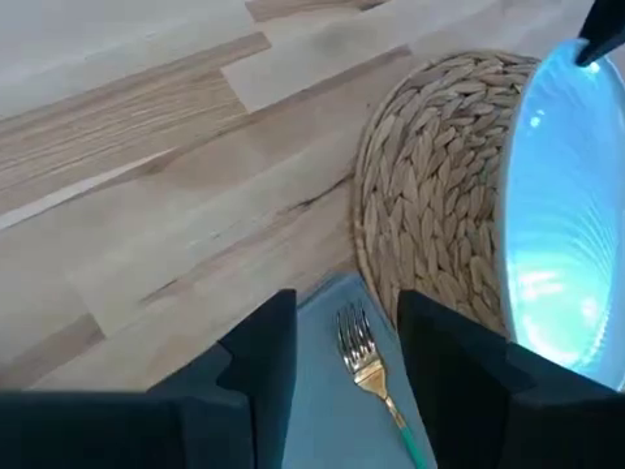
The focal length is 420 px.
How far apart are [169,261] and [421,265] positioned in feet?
0.60

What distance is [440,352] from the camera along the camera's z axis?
8.0 centimetres

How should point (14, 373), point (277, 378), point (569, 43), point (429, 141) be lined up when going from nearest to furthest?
1. point (277, 378)
2. point (14, 373)
3. point (569, 43)
4. point (429, 141)

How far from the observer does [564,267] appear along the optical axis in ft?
1.06

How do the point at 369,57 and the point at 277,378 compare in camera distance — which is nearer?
the point at 277,378

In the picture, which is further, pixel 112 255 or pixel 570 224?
pixel 570 224

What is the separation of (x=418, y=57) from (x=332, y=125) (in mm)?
122

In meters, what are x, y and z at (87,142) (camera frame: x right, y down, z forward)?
(-0.151, -0.062, 0.283)

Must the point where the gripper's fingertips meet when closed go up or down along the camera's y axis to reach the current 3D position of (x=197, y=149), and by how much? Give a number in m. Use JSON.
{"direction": "up", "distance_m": 0.082}

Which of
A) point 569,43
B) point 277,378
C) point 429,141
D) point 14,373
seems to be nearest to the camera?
point 277,378

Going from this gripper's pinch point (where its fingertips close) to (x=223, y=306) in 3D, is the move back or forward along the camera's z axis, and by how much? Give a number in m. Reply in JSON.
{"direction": "forward", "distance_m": 0.173}

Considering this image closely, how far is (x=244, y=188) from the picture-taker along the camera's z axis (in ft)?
1.01

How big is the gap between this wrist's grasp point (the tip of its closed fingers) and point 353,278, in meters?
0.20

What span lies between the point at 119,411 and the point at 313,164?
0.30 m

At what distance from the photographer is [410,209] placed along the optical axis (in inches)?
13.19

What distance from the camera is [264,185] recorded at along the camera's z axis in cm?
31.4

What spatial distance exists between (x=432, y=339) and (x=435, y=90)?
340 mm

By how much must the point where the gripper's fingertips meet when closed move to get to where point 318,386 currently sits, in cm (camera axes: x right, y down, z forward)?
(-0.7, 8.1, 17.1)

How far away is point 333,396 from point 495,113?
0.29m

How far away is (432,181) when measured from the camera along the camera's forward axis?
0.35 meters

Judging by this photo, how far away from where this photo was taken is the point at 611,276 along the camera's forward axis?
0.34 meters

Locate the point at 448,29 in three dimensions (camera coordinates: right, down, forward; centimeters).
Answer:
(13.4, -20.2, 41.4)

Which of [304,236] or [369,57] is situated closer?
[304,236]

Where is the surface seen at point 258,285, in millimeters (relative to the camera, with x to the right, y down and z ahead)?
(-37, 36, 293)

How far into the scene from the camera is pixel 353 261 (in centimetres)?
31.9

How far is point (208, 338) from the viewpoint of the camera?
0.28 m

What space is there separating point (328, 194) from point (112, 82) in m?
0.17
